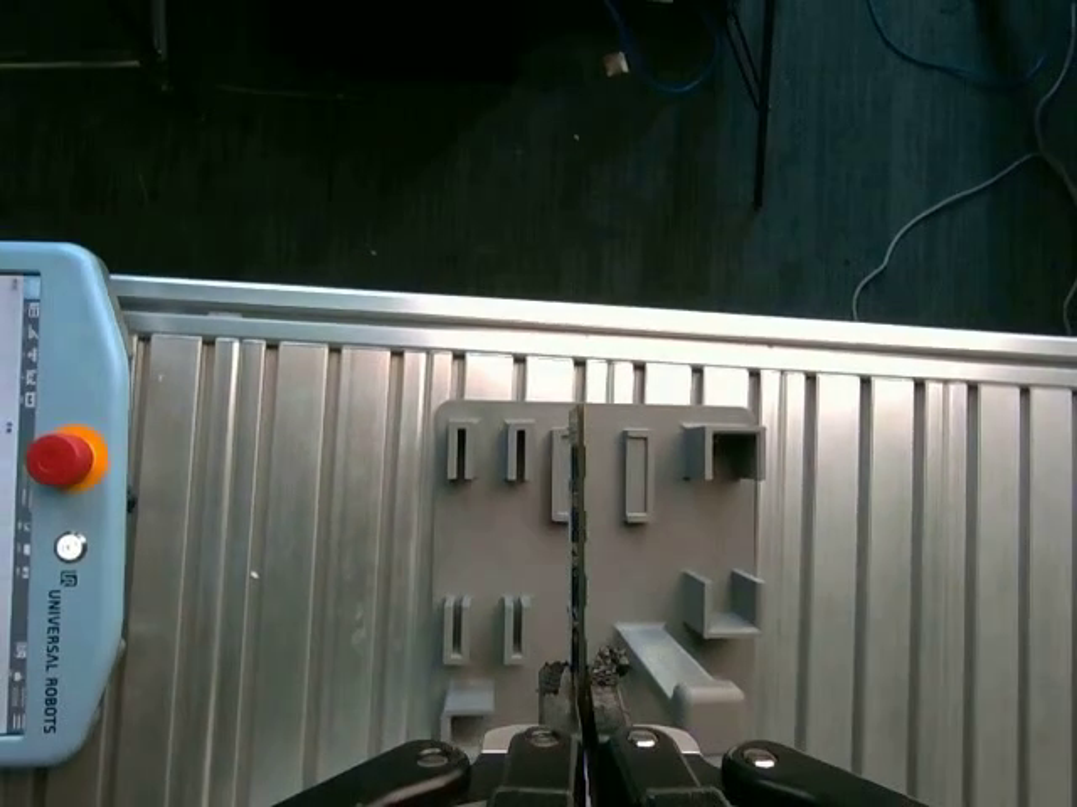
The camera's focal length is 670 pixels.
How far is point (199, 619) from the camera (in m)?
0.410
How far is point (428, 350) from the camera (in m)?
0.432
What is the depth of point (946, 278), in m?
1.322
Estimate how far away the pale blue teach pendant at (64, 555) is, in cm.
37.6
